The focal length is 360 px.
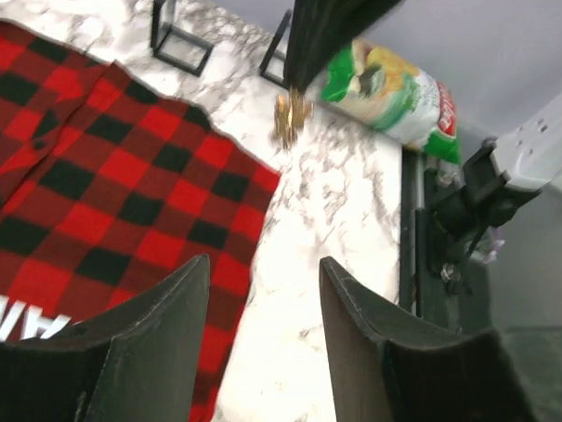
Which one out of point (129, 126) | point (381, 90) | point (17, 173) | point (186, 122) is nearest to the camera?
point (17, 173)

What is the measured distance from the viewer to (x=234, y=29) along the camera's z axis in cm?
60.0

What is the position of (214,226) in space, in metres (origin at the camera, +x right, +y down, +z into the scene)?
(-0.074, 0.017, 0.404)

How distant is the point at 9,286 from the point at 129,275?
0.302 ft

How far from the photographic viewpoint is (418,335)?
7.1 cm

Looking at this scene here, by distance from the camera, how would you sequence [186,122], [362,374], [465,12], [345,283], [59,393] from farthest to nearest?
[465,12] → [186,122] → [345,283] → [362,374] → [59,393]

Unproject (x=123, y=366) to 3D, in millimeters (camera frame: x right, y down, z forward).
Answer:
(-29, 29, 66)

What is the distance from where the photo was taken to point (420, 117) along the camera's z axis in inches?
22.56

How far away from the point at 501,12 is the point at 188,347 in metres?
0.714

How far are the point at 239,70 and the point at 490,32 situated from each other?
0.431 meters

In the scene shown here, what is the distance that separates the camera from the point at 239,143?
0.475 metres

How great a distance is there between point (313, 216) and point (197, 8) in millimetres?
393

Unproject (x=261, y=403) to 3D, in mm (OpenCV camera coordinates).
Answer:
(-19, 185, 342)

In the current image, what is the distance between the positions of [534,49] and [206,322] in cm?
69.9

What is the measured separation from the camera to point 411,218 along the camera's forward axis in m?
0.551

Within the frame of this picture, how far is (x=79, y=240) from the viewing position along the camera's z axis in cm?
33.5

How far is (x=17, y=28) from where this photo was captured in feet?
1.417

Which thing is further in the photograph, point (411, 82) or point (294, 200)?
point (411, 82)

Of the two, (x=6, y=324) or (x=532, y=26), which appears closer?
(x=6, y=324)

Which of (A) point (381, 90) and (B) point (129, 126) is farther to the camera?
(A) point (381, 90)

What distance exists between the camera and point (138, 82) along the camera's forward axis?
1.512ft

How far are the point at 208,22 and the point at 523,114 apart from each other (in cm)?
63.2

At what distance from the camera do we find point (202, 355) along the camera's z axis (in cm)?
32.8
